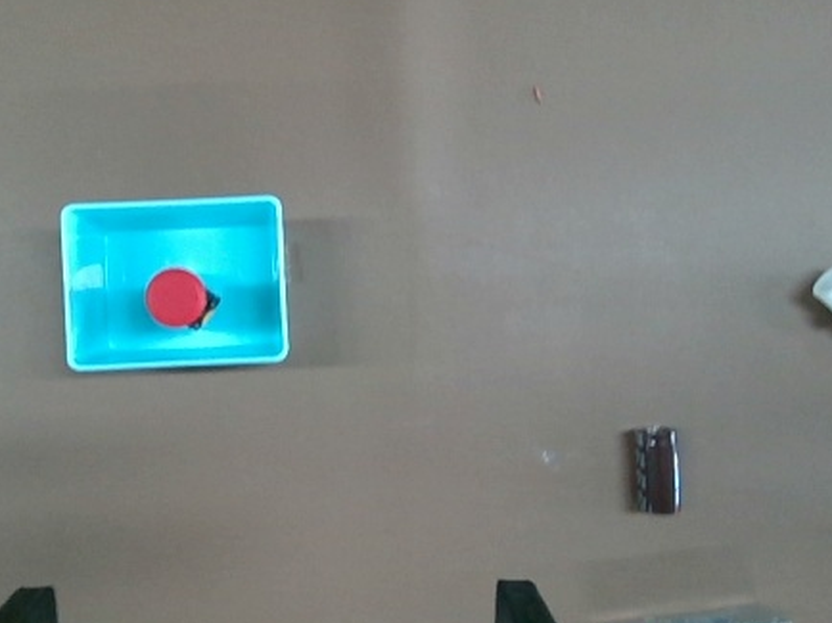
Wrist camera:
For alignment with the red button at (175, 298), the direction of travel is left.
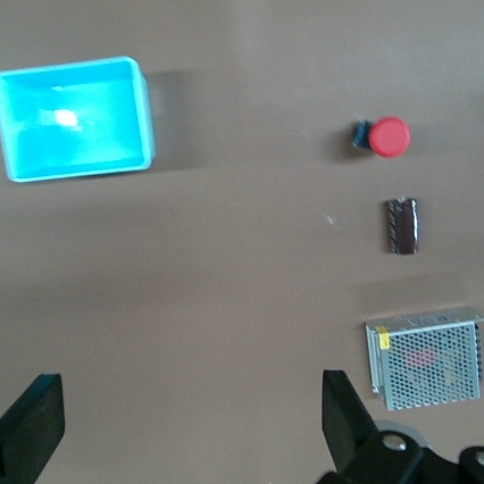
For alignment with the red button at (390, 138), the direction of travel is right.
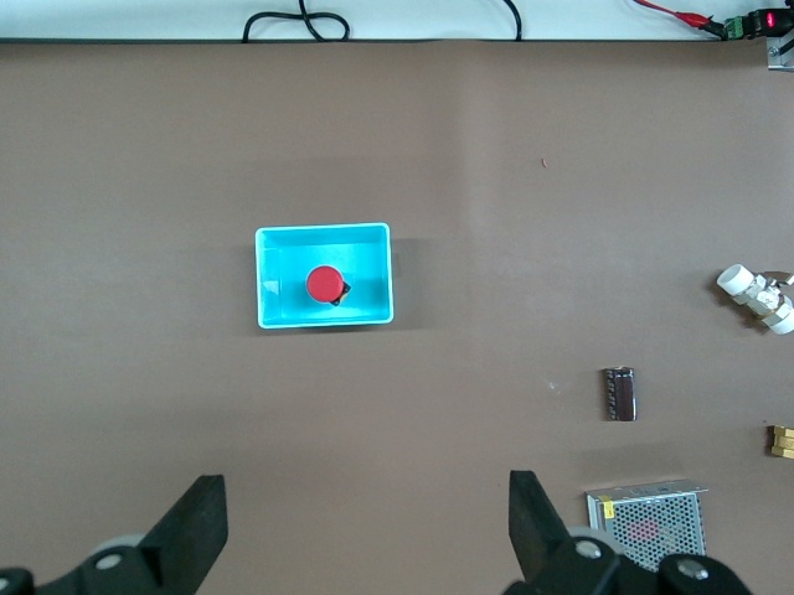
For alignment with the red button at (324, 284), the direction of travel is left.
